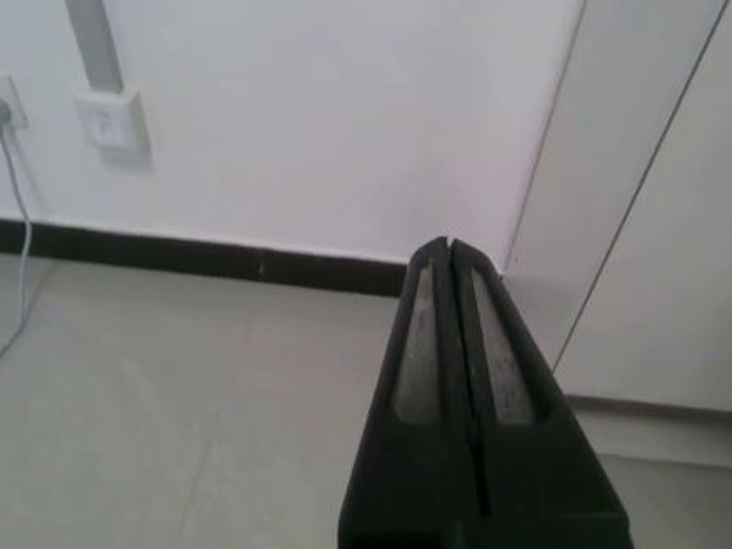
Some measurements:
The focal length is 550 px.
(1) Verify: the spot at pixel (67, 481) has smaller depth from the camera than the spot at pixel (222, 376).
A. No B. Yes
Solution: B.
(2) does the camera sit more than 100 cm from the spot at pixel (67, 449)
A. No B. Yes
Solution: A.
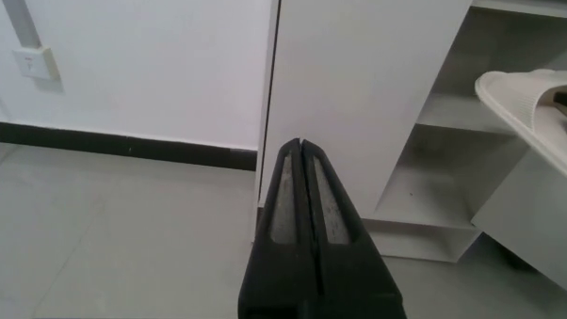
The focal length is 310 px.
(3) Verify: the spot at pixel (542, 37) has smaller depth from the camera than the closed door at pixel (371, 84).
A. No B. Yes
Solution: A.
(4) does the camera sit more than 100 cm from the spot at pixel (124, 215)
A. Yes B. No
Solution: B.
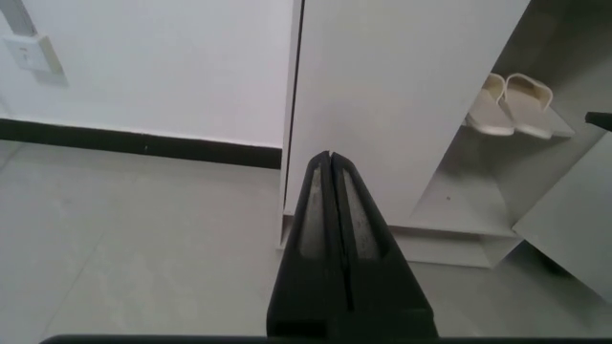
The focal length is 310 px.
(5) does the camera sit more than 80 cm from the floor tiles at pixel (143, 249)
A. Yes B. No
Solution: B.
